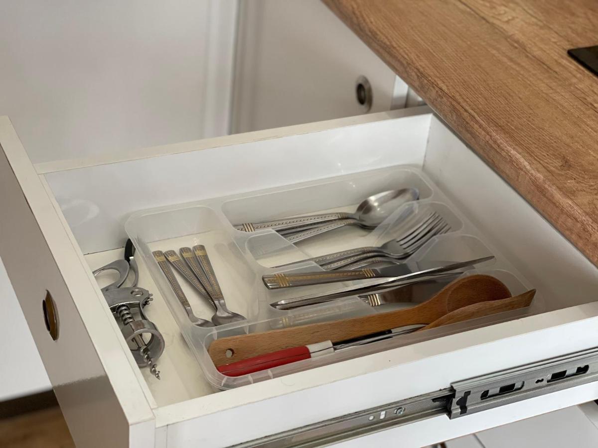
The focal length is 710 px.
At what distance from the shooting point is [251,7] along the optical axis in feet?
4.38

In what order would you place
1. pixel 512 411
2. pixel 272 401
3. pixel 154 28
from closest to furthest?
pixel 272 401
pixel 512 411
pixel 154 28

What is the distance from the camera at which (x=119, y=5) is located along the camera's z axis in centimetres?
127

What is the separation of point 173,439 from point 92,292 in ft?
0.44

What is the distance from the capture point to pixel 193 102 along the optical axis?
1450mm

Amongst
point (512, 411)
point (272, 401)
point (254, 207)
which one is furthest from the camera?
point (254, 207)

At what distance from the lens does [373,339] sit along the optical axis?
612 mm

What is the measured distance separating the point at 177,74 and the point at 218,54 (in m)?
0.09

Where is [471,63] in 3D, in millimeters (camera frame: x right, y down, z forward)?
(184, -172, 758)

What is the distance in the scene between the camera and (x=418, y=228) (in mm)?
767

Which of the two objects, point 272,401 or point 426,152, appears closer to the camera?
point 272,401

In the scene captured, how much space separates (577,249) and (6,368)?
107cm

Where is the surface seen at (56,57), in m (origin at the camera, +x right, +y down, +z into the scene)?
(-0.43, -0.29, 1.25)

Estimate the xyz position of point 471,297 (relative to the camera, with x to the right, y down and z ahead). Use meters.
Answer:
(0.16, 0.07, 0.67)

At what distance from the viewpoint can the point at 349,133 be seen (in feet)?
2.64

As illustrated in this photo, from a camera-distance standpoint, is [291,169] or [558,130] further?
[291,169]

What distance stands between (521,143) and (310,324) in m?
0.25

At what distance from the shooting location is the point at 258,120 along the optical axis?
1413mm

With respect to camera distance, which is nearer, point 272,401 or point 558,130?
point 272,401

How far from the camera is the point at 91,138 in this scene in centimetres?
136

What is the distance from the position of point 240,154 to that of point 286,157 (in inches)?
2.2

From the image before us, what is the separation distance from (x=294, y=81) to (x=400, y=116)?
408 millimetres

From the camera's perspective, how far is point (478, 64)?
2.48ft
